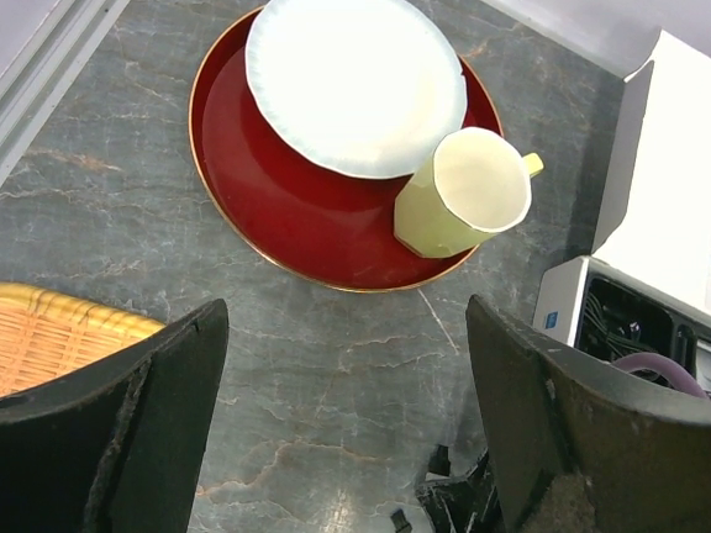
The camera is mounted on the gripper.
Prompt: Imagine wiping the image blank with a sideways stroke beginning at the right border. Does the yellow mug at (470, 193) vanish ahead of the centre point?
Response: yes

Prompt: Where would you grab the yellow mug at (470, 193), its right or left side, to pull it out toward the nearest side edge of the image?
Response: right

